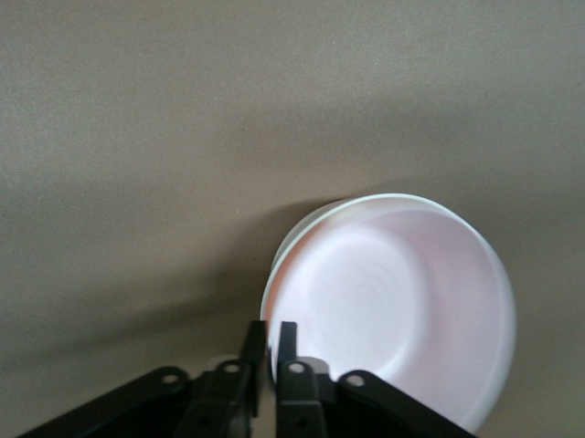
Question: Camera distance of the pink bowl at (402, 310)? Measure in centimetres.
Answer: Approximately 19.0 centimetres.

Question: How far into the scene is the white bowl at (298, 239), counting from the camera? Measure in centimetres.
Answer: The depth is 15.7 centimetres.

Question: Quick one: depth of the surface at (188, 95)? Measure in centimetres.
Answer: That's 17.0 centimetres.

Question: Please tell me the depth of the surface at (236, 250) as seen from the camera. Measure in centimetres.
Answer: Its depth is about 19.3 centimetres.

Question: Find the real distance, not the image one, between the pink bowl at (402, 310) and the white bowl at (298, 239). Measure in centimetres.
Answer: Roughly 7.6 centimetres in a straight line.

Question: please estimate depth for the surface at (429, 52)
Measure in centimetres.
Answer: It's roughly 19.0 centimetres from the lens.

